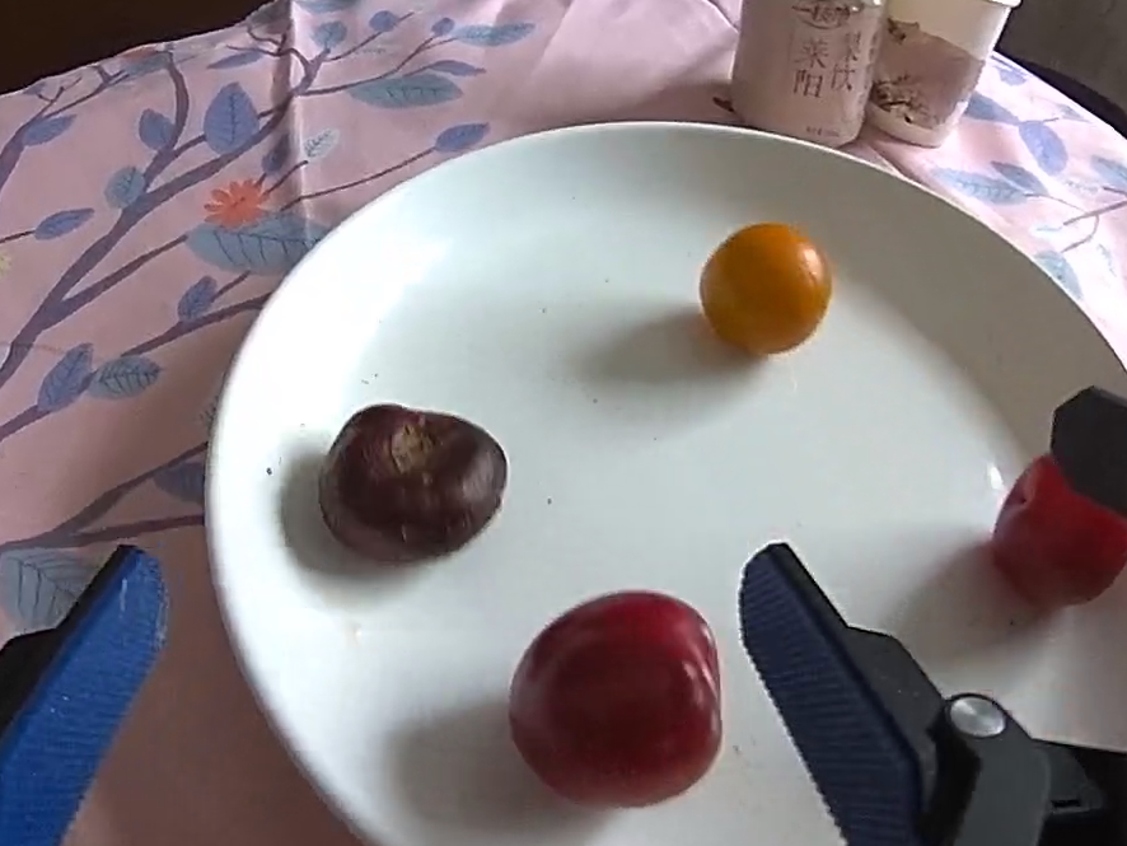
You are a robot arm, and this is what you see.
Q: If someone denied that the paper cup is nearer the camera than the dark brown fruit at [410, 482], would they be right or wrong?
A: Right
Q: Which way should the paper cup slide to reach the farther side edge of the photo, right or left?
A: Left
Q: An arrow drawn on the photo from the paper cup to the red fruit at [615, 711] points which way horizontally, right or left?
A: Left
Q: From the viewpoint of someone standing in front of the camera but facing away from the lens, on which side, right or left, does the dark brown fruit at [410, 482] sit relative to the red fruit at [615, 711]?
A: Left
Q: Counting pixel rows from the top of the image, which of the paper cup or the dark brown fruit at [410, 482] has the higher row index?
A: The dark brown fruit
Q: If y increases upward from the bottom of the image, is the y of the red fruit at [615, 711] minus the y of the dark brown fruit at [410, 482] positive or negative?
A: Negative
